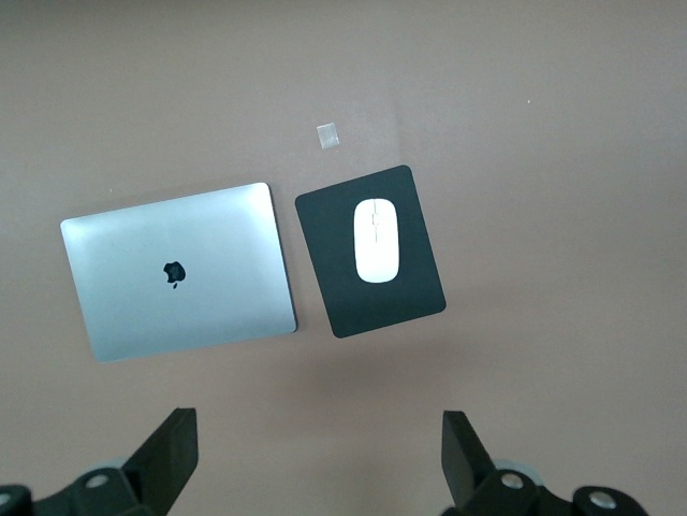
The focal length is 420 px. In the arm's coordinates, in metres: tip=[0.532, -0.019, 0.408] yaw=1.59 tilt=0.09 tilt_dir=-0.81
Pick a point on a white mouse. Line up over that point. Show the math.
White mouse: at (376, 225)
Spot straight below the gripper: (359, 262)
Error right in the image ≈ 0.023 m
Error up in the image ≈ 0.051 m
Image right, in the arm's axes = (cos(yaw), sin(yaw)) = (cos(1.59), sin(1.59)) = (-0.019, 1.000)
Image up, in the arm's axes = (-sin(yaw), cos(yaw)) = (-1.000, -0.019)
Move = error right × image right + error up × image up = 0.023 × (-0.019, 1.000) + 0.051 × (-1.000, -0.019) = (-0.051, 0.022) m
New position = tip + move = (0.532, -0.019) + (-0.051, 0.022) = (0.481, 0.003) m
Length of the move = √((-0.051)² + 0.022²) = 0.056 m
Lined up to begin with (within 0.02 m)? 0.056 ≥ 0.02, so no
